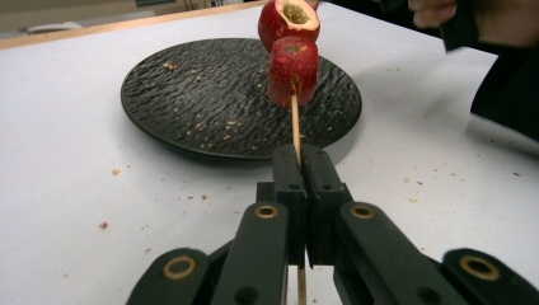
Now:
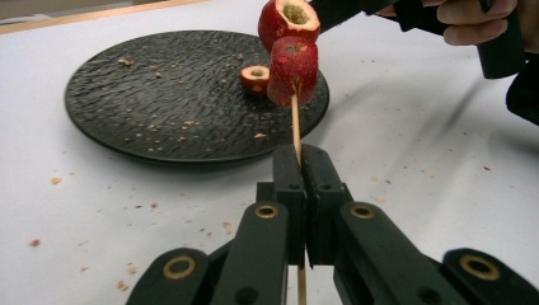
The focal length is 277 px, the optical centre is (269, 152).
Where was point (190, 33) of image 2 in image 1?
[225, 41]
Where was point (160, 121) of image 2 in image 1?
[205, 121]
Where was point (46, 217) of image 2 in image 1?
[110, 204]
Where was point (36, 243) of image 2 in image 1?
[104, 225]
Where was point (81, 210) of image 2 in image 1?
[140, 198]
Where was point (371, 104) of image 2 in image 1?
[399, 110]
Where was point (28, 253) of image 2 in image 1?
[99, 234]
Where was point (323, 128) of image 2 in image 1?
[357, 132]
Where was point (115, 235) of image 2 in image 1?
[171, 222]
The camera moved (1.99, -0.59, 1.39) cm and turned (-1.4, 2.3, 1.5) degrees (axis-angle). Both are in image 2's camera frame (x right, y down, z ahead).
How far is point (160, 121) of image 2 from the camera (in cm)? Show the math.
Match in image 1: (205, 121)
Lens distortion: small
With the camera's turn undone = (205, 121) rotated by (1.4, -2.3, -1.5) degrees = (192, 116)
Shift in x = 192 - 160 = 32 px
Pixels from centre = 192 - 269 = -77 px
Depth = (focal length * move right - pixels from centre * move ahead) / shift = (277 * 1.99 - (-77) * 1.39) / 32 = (551.23 - (-107.03)) / 32 = 658.26 / 32 = 20.6 cm
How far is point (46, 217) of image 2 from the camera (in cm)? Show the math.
Match in image 1: (110, 204)
Lens distortion: small
With the camera's turn undone = (110, 204) rotated by (1.4, -2.3, -1.5) degrees = (97, 203)
Shift in x = 97 - 46 = 51 px
Pixels from centre = 97 - 269 = -172 px
Depth = (focal length * move right - pixels from centre * move ahead) / shift = (277 * 1.99 - (-172) * 1.39) / 51 = (551.23 - (-239.08)) / 51 = 790.31 / 51 = 15.5 cm
